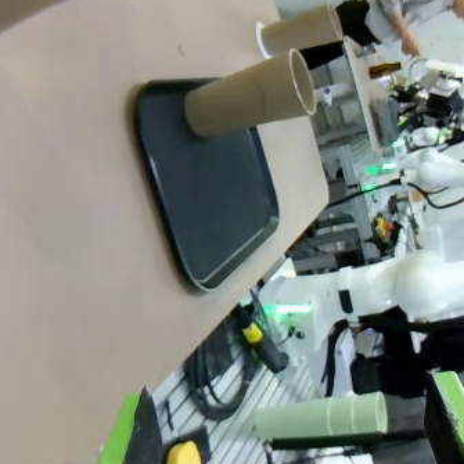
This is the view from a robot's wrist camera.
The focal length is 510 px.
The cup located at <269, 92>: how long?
Looks like 0.173 meters.
